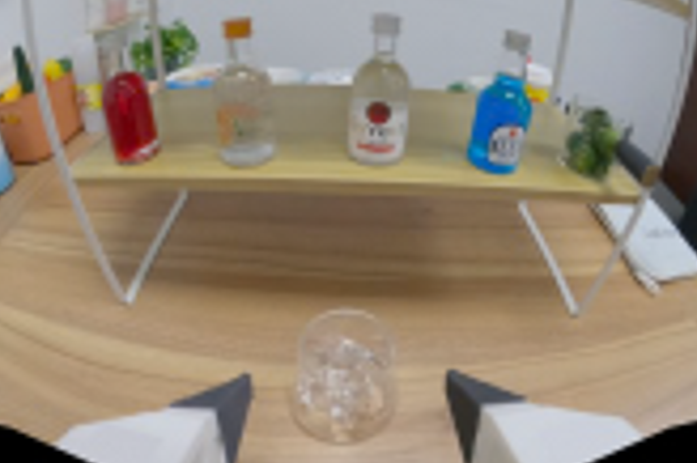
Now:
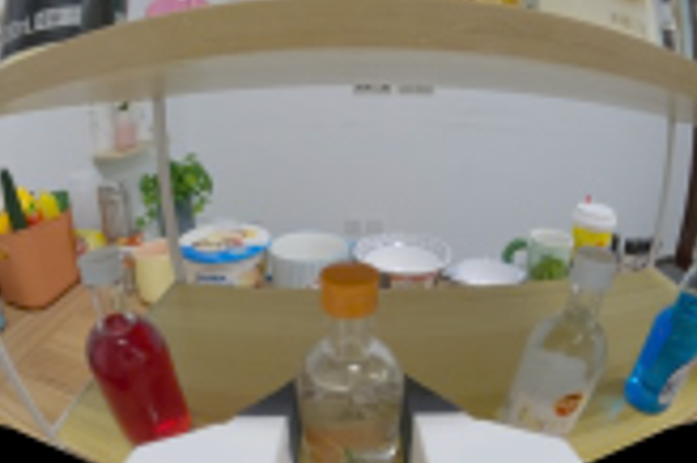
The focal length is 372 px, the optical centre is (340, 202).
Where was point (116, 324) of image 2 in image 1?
[122, 72]
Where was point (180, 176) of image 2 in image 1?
[168, 39]
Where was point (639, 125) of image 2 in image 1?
[626, 26]
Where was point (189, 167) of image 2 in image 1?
[176, 31]
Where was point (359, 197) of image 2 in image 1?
[340, 56]
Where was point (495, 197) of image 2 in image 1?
[473, 65]
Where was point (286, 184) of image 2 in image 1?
[270, 44]
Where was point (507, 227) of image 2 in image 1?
hidden
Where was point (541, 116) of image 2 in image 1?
out of view
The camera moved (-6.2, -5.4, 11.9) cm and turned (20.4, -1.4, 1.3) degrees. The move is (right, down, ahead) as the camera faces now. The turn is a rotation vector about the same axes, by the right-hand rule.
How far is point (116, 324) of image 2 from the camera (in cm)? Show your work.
Match in image 1: (122, 72)
Lens distortion: too large to triangulate
Estimated depth ≈ 12.1 cm
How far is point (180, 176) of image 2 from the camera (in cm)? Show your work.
Match in image 1: (168, 39)
Lens distortion: too large to triangulate
Estimated depth ≈ 125.2 cm
